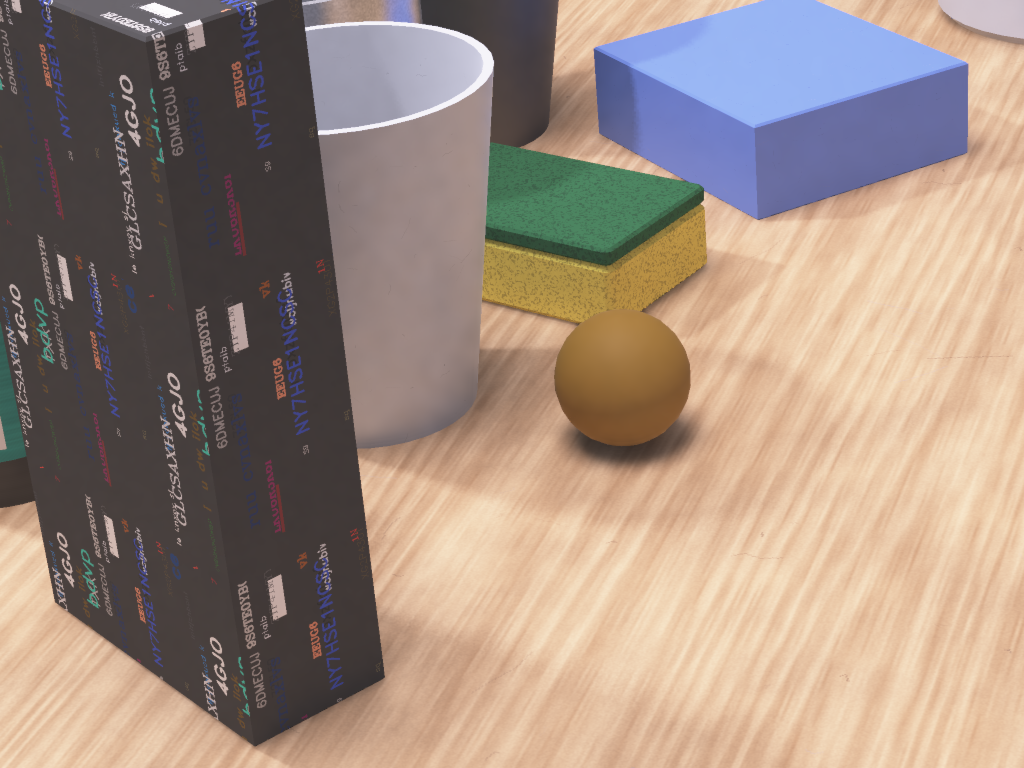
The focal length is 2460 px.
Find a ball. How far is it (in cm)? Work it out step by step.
Pixel: (622, 377)
Edge pixels: (574, 329), (670, 425)
Apparent size = √((670 - 574)² + (425 - 329)²) = 136 px
True size ≈ 3.9 cm
Distance = focal length · true size / apparent size = 2460 · 3.9 / 136 = 70.5 cm
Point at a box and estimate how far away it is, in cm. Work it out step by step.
Pixel: (782, 103)
Edge pixels: (625, 147), (954, 57)
Apparent size = √((954 - 625)² + (147 - 57)²) = 341 px
True size ≈ 12.5 cm
Distance = focal length · true size / apparent size = 2460 · 12.5 / 341 = 90.2 cm
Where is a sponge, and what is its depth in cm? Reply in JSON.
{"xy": [585, 235], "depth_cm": 78.3}
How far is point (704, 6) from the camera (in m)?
1.059
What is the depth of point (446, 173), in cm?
69.3
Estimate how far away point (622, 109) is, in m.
0.915
